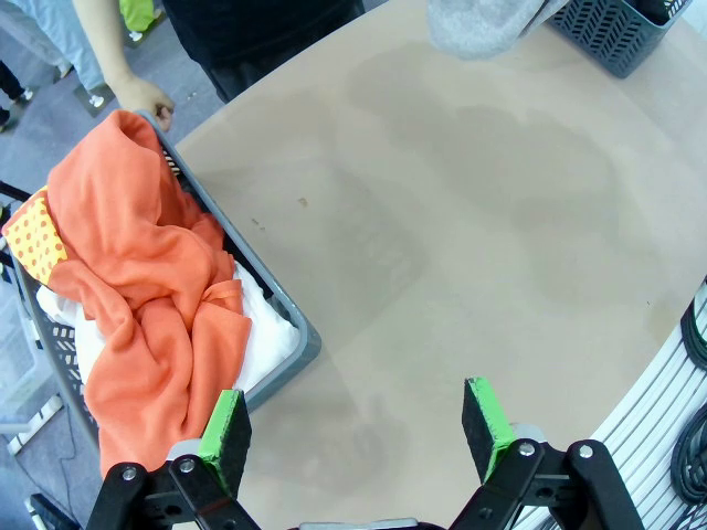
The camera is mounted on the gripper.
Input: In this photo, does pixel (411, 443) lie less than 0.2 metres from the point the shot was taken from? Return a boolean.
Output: False
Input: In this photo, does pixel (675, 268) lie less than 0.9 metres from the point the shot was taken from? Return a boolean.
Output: True
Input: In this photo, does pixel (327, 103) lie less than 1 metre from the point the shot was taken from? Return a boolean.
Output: True
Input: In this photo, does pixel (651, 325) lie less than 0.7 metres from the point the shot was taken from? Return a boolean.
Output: True
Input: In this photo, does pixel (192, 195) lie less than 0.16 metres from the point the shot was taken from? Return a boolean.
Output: False
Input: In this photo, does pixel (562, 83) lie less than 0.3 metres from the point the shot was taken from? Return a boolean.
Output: False
